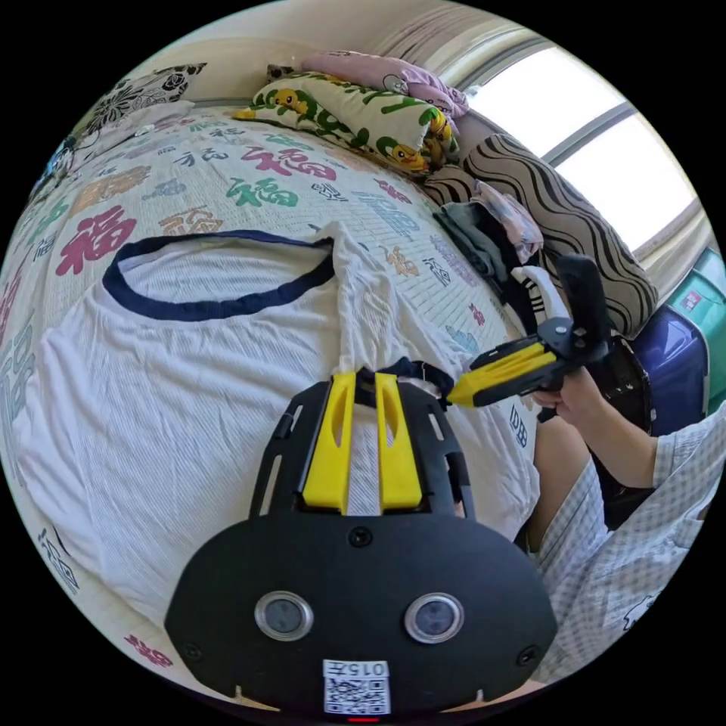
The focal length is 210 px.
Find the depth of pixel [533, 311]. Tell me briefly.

Maybe 0.568 meters.

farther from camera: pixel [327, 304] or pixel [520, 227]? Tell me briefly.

My answer is pixel [520, 227].

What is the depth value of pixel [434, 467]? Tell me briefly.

Its depth is about 0.069 meters.

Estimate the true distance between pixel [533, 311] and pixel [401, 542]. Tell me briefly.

I'd say 0.798 meters.

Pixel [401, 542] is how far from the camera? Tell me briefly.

0.044 meters from the camera.

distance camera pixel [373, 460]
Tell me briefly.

It's 0.202 meters away.

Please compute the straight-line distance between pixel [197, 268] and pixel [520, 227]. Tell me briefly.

It's about 0.909 meters.

